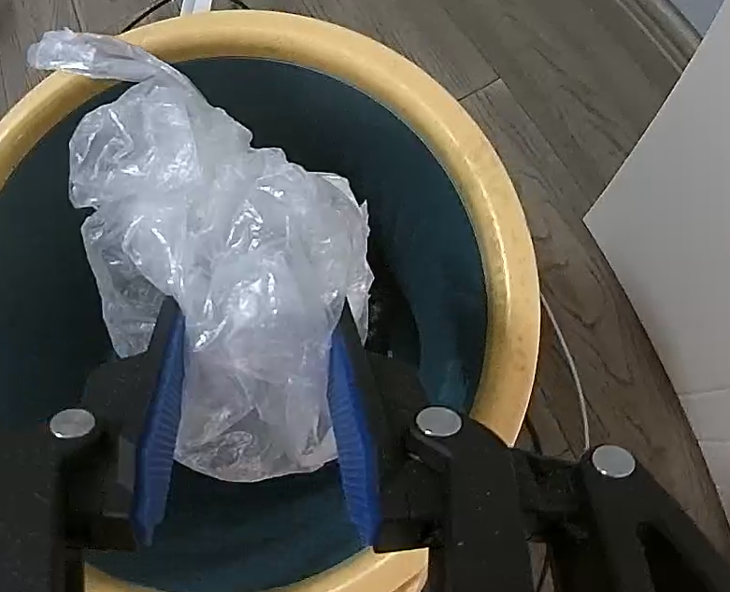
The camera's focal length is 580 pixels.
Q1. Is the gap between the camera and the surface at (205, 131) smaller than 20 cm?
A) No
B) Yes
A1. B

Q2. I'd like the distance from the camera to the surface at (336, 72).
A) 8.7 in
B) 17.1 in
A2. A

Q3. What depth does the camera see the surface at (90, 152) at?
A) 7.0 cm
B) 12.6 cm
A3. B

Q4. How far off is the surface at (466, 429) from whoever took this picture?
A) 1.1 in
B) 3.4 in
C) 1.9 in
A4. B

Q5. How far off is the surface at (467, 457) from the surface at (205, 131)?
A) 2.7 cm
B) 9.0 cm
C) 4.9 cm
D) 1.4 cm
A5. B

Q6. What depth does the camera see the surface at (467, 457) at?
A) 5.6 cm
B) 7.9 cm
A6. B

